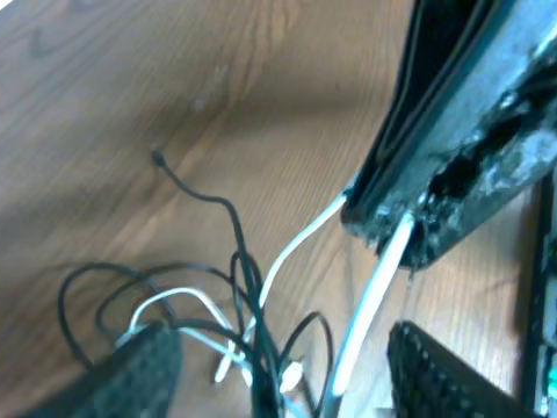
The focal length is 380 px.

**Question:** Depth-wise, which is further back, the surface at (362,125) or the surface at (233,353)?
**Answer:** The surface at (362,125).

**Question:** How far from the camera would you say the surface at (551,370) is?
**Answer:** 341 mm.

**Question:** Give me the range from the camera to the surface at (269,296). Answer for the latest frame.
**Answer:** 367 mm.

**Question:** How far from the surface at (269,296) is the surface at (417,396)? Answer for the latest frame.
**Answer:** 296 mm.

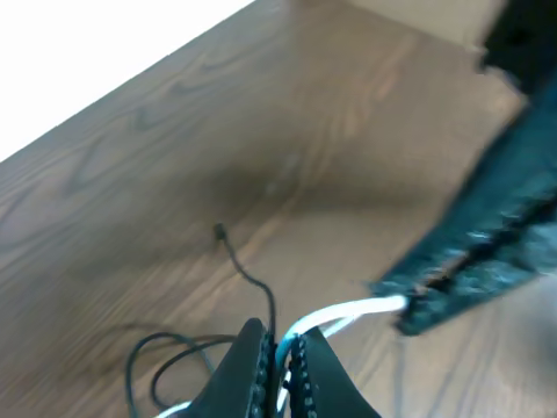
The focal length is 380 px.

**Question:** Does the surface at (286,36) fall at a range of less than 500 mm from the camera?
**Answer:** No.

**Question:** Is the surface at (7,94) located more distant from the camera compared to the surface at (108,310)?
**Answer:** Yes.

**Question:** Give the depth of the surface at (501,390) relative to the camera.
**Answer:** 381 mm.

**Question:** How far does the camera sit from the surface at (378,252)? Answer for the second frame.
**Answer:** 463 mm.

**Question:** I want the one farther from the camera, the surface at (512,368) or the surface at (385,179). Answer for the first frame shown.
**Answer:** The surface at (512,368).

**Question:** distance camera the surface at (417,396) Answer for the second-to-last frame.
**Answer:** 77 mm.

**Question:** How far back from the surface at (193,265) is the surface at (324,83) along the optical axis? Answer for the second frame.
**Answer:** 220 mm.

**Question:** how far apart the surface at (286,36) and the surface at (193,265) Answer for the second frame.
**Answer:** 505 mm.

